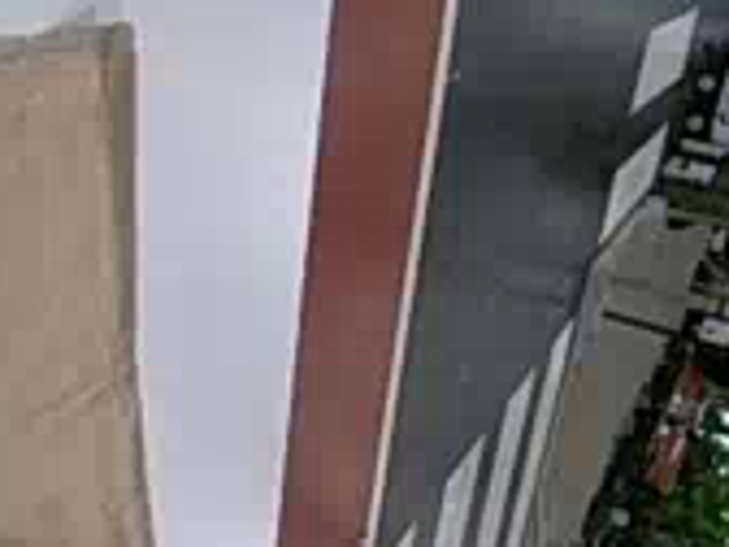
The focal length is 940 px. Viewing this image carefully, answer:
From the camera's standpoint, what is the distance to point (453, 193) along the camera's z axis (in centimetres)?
364.8

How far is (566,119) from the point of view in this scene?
16.113 ft

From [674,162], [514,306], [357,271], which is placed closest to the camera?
[357,271]

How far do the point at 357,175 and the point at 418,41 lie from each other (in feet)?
1.601

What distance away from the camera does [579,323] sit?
6.677 metres

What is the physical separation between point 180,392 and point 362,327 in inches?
103.68

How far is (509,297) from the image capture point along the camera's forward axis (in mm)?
4869

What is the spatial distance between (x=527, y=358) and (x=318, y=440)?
106.76 inches

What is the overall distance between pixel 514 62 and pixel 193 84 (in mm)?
3595

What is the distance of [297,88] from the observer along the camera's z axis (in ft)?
1.860

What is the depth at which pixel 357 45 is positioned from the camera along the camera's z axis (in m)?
2.564

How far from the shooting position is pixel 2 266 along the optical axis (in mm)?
375

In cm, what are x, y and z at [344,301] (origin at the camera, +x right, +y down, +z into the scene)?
(-6.7, 9.2, 297.3)

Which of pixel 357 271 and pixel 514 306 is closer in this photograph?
pixel 357 271

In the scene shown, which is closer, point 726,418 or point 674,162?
point 674,162

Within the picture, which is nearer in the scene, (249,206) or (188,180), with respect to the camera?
(188,180)

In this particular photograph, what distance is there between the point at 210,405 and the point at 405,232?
275.9cm

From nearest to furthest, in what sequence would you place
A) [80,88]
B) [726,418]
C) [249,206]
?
[80,88], [249,206], [726,418]

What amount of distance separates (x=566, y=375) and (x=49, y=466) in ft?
21.579

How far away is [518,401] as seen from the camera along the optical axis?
571.8 cm

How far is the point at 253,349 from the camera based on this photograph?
0.605m

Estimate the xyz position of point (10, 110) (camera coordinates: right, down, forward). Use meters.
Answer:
(-0.138, -0.063, 0.358)

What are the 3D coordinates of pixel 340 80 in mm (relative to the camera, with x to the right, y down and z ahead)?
(-69, -508, 2526)
